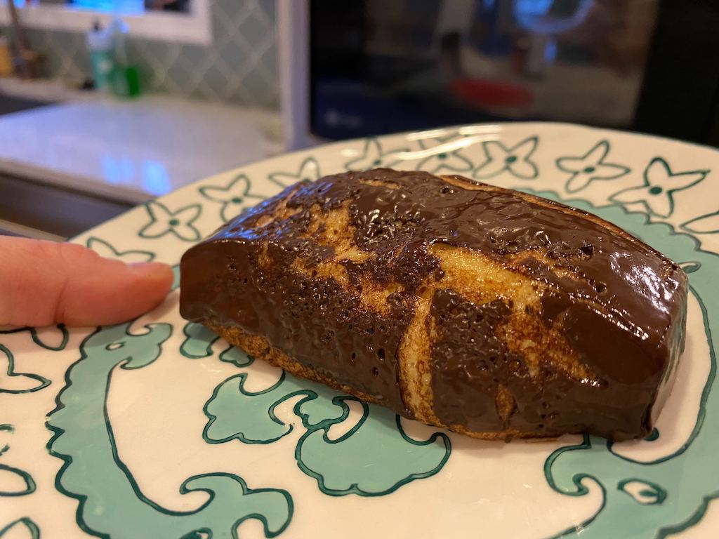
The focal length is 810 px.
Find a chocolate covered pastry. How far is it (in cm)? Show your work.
Pixel: (450, 302)
Edge pixels: (184, 255), (680, 345)
Span in pixels = √((680 − 184)² + (345 − 255)²) = 504 px
Real span ≈ 9.8 cm
Depth = focal length × real span ÷ span in pixels = 810 × 9.8 ÷ 504 = 15.8 cm
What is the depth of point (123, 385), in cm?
17.3
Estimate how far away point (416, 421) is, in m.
0.160
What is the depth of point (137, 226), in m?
0.221
